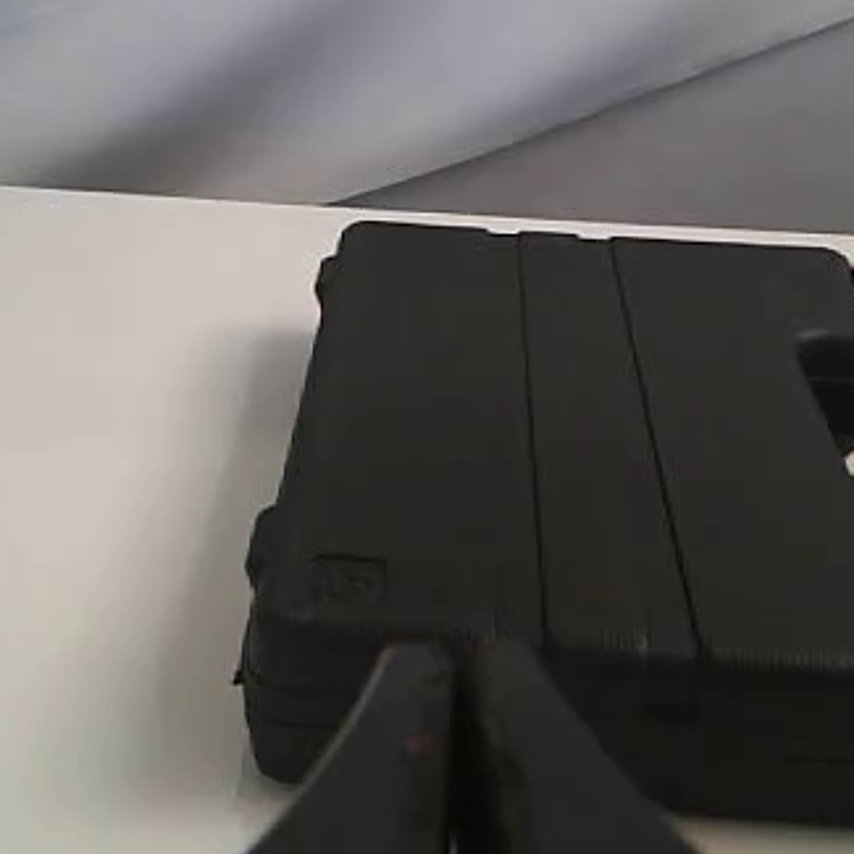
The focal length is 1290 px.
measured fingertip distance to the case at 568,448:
274 mm
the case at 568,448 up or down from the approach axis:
down
